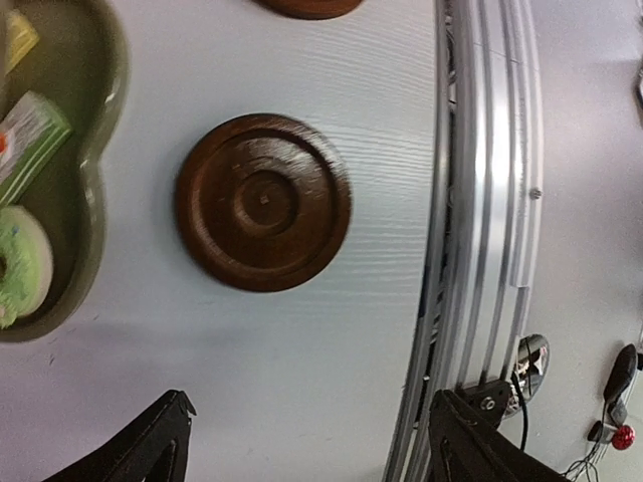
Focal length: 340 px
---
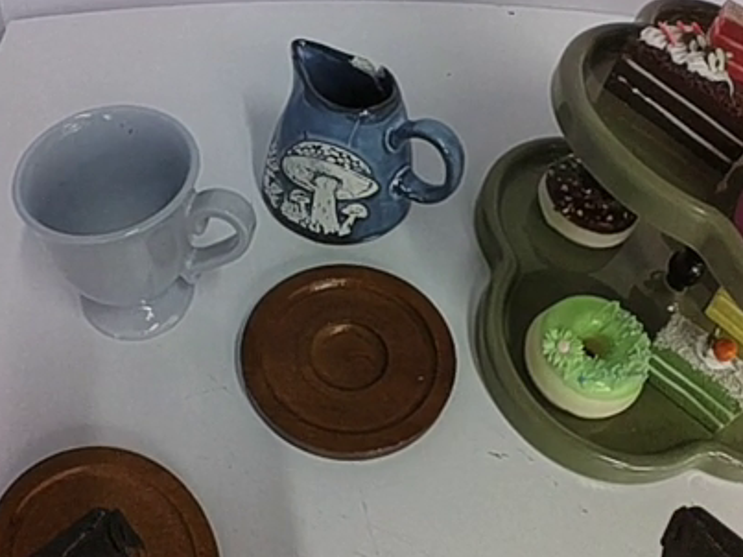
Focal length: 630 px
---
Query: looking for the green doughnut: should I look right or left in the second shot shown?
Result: right
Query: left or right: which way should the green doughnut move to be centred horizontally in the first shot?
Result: right
